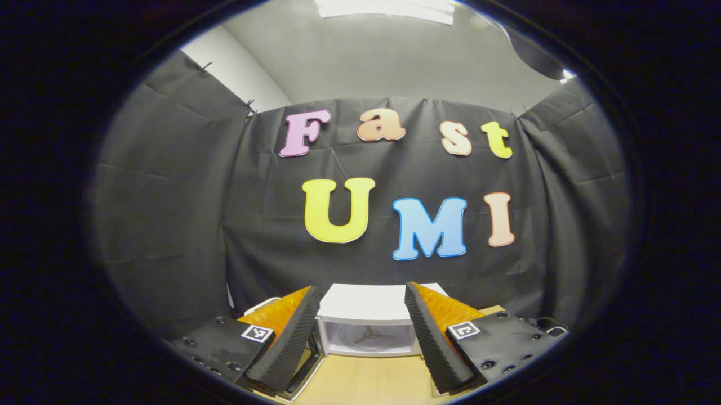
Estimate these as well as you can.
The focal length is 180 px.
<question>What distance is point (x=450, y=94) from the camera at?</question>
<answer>roughly 174.6 centimeters</answer>
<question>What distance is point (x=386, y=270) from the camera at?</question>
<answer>roughly 73.0 centimeters</answer>
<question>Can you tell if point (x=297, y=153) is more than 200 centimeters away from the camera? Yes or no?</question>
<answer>no</answer>
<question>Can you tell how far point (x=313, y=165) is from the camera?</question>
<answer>roughly 86.3 centimeters</answer>
